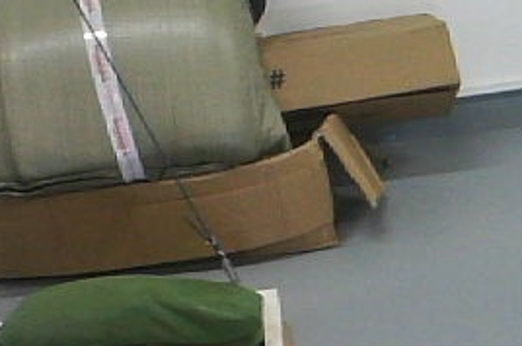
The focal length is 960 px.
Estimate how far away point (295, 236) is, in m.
2.074
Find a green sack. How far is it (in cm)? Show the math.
Location: (115, 311)
Edge pixels: (0, 327), (260, 300)
Size in the image = sqrt((260 - 0)**2 + (327 - 300)**2) = 261 px
Physical size ~ 44.9 cm
Distance from the camera = focal length * physical size / size in the image = 960 * 44.9 / 261 = 165.1 cm
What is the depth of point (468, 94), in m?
2.532
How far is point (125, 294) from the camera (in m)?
1.642
